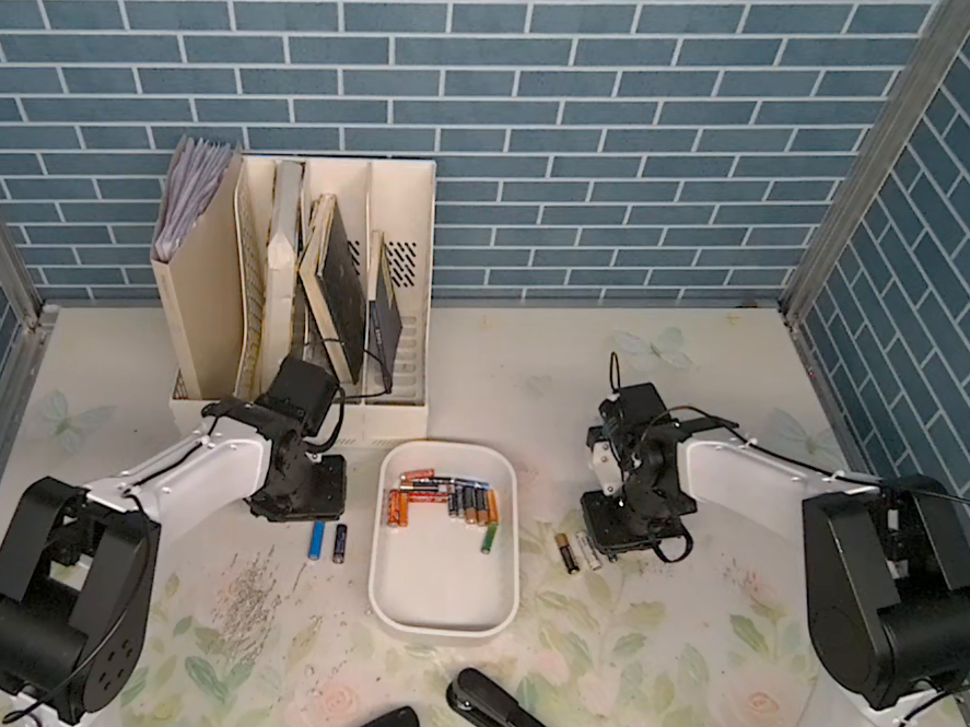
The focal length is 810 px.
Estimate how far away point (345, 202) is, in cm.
106.9
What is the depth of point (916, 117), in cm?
99.8
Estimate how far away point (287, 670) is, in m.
0.880
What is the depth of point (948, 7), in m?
0.909
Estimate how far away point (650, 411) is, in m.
0.821
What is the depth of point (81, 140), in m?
1.052
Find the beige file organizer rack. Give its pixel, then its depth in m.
(326, 265), 0.974 m
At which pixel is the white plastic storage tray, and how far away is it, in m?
(450, 586), 0.946 m
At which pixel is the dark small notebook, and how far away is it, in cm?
(388, 321), 118.8 cm
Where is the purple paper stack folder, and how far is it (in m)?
(198, 171), 0.958 m
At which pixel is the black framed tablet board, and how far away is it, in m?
(337, 292), 1.023 m
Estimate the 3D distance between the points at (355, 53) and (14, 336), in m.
0.692
